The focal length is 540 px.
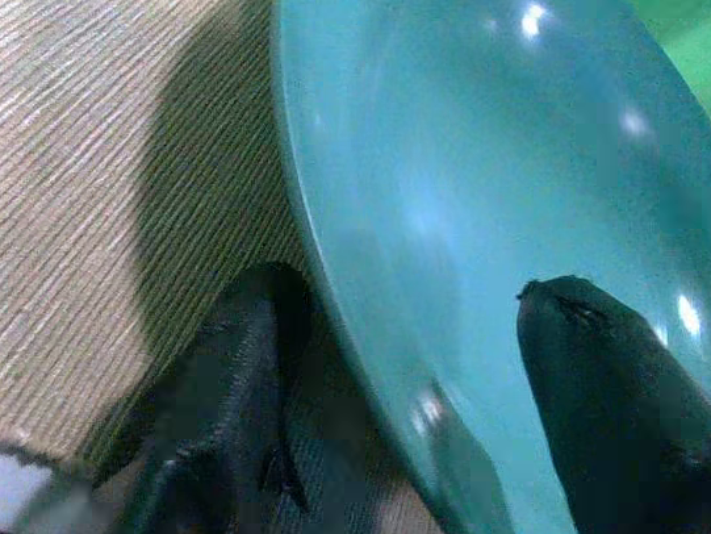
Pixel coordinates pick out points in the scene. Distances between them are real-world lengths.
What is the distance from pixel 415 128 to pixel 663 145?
0.462 feet

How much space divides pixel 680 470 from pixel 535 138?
0.464ft

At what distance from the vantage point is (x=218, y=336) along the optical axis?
0.257 ft

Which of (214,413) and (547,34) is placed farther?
(547,34)

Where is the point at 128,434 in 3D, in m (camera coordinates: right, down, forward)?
(-0.027, 0.020, 0.064)

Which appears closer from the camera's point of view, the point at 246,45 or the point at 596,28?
the point at 246,45

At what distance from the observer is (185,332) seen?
0.320 ft

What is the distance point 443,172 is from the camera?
140 millimetres

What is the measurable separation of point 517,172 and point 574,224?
35 millimetres

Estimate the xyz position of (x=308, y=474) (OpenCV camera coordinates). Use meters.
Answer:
(-0.009, 0.039, 0.101)

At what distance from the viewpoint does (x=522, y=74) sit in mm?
184

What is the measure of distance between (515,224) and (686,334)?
10.2 cm

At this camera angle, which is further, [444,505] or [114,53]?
[114,53]

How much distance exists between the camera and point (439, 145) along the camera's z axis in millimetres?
142

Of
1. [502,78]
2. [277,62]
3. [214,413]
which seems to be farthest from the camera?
[502,78]

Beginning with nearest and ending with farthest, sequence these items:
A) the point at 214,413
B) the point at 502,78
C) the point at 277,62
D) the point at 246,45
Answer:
the point at 214,413
the point at 277,62
the point at 246,45
the point at 502,78

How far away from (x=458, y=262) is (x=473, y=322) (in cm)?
1.5

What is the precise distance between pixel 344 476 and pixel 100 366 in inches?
1.95

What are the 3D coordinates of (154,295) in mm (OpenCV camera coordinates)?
(-36, 5, 96)

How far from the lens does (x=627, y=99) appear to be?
0.703 feet

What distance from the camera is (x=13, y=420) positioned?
7.8 cm

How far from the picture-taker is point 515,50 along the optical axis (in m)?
0.182

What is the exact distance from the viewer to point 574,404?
0.262 feet
